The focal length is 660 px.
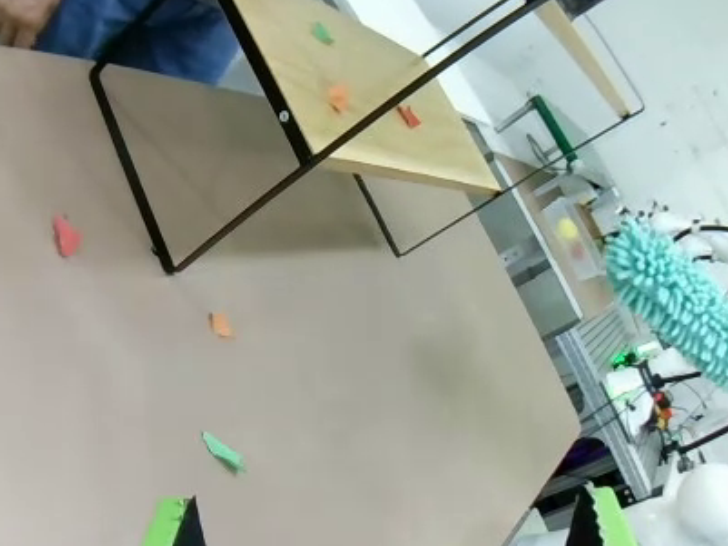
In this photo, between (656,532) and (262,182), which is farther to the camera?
(656,532)

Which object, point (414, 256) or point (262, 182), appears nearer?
point (262, 182)

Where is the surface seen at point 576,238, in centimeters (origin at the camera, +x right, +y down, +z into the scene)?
(73.3, -12.5, 219.6)

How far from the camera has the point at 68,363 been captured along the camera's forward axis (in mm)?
384

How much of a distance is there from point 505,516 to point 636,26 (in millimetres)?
3544

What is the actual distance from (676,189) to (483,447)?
3189 mm

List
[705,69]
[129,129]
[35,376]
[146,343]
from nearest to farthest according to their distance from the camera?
[35,376], [146,343], [129,129], [705,69]

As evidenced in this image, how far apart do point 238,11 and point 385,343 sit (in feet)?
1.286

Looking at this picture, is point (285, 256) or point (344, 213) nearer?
point (285, 256)

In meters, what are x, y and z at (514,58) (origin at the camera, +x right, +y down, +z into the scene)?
(0.873, -1.237, 3.605)

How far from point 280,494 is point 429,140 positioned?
36.4 centimetres

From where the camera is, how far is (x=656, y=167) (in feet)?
11.443

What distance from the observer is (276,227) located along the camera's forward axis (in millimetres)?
656

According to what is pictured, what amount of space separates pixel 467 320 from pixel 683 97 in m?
3.160

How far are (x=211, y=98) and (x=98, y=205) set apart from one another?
0.828 feet

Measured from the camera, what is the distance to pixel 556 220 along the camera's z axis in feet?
6.953

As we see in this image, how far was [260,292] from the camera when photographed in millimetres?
582

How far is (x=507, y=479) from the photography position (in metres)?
0.787

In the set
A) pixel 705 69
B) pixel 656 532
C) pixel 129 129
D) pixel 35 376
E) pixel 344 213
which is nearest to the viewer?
pixel 35 376

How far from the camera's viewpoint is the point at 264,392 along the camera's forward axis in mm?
519

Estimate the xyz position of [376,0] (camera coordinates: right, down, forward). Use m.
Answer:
(0.039, -0.703, 1.603)

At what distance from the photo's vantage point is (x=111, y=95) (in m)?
0.549

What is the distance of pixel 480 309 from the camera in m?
0.992
